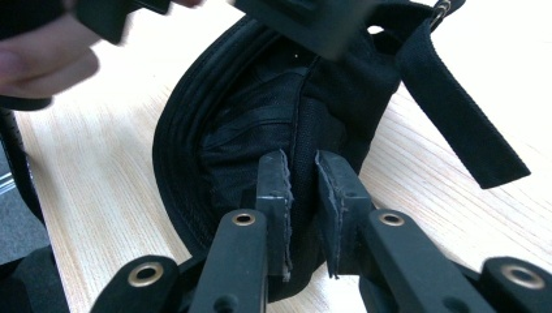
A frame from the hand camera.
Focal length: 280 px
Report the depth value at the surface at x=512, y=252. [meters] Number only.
0.139
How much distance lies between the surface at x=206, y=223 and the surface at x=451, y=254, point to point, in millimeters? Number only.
121
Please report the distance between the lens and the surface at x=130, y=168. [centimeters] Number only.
19.6
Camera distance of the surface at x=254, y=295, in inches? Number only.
1.9
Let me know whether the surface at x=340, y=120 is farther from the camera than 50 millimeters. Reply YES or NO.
YES
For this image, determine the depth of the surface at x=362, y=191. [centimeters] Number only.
7.7
